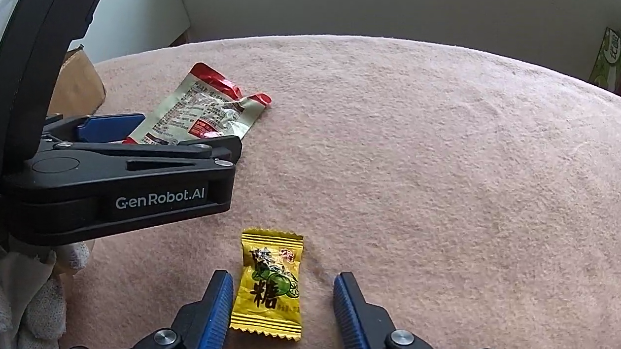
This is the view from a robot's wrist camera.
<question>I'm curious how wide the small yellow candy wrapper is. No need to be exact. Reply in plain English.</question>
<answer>To grasp the small yellow candy wrapper, the gripper must open about 2 cm.</answer>
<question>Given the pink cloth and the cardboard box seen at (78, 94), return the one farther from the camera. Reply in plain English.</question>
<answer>In terms of distance to the camera, between the pink cloth and the cardboard box seen at (78, 94) the larger belongs to the cardboard box.</answer>
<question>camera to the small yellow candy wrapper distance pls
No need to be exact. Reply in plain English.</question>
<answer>The distance between the lens and the small yellow candy wrapper is 11 cm.</answer>
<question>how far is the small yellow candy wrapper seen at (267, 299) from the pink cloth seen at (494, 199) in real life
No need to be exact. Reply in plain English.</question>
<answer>The Euclidean distance from the pink cloth seen at (494, 199) to the small yellow candy wrapper seen at (267, 299) measures 12 cm.</answer>
